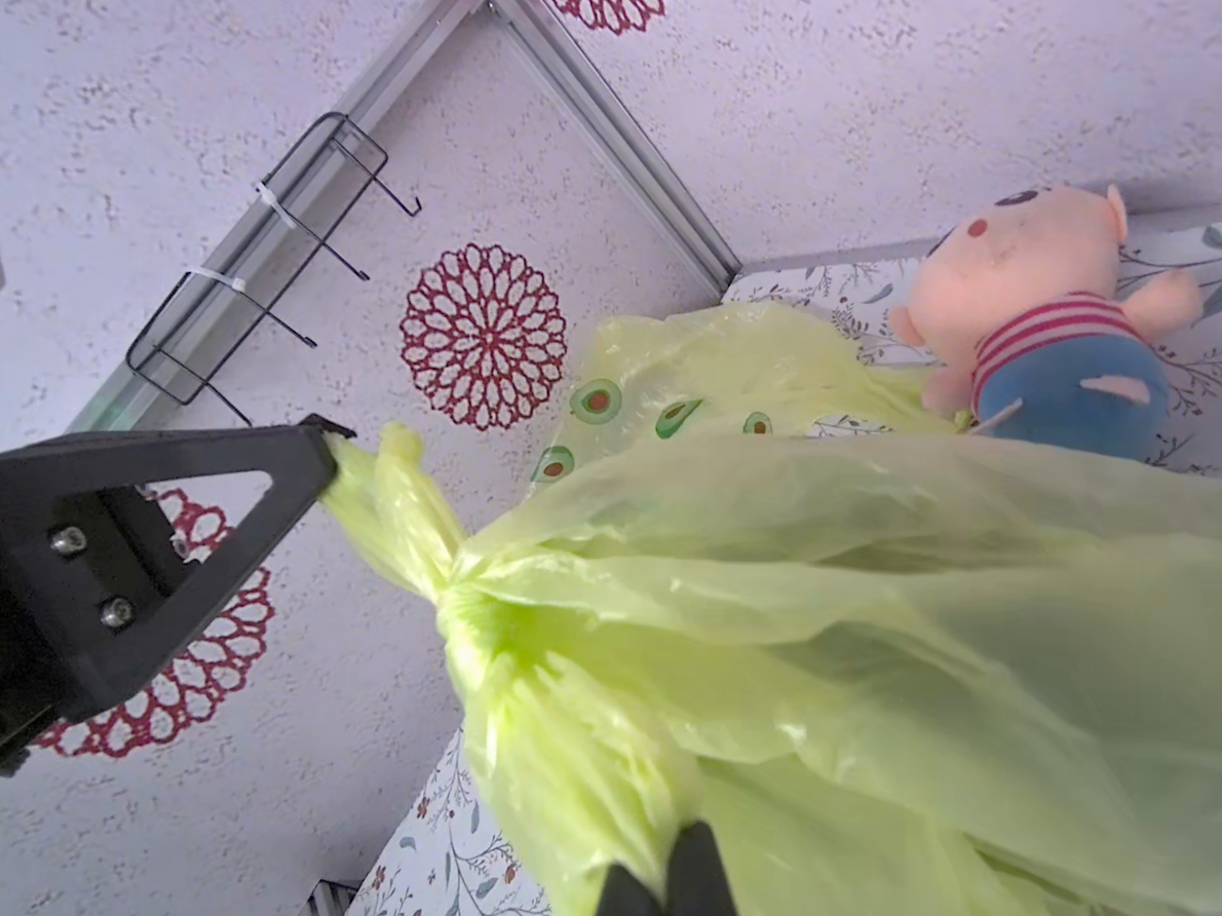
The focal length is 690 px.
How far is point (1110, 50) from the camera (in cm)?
41.1
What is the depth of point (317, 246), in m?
0.56
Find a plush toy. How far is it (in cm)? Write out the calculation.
Position in the image: (1027, 328)
Endpoints: (921, 266), (1150, 345)
Size in pixels = √((1150 - 921)² + (345 - 266)²) = 242 px
True size ≈ 12.7 cm
Distance = focal length × true size / size in pixels = 690 × 12.7 / 242 = 36.2 cm
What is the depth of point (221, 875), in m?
0.62
